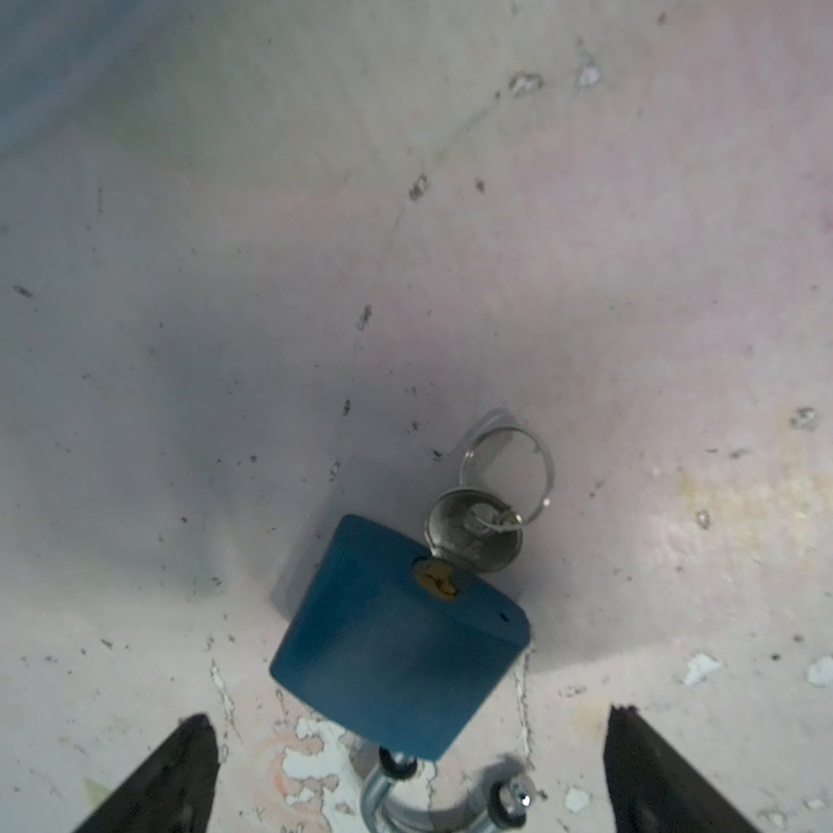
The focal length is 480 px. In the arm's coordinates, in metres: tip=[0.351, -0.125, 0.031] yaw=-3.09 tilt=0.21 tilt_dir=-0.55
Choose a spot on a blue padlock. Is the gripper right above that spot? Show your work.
Blue padlock: pixel (392, 656)
Going straight down, the gripper lands at: (407, 708)
Gap right in the picture ≈ -0.003 m
Gap up in the picture ≈ 0.011 m
Picture right, in the arm's axes = (cos(yaw), sin(yaw)) = (cos(-3.09), sin(-3.09)) = (-0.999, -0.052)
Picture up, in the arm's axes = (-sin(yaw), cos(yaw)) = (0.052, -0.999)
Move = gap right × picture right + gap up × picture up = -0.003 × (-0.999, -0.052) + 0.011 × (0.052, -0.999) = (0.004, -0.011) m
Goal = tip + move = (0.351, -0.125) + (0.004, -0.011) = (0.355, -0.136) m
Distance to move = √(0.004² + (-0.011)²) = 0.012 m
Lined up (within 0.02 m)? 0.012 < 0.02, so yes
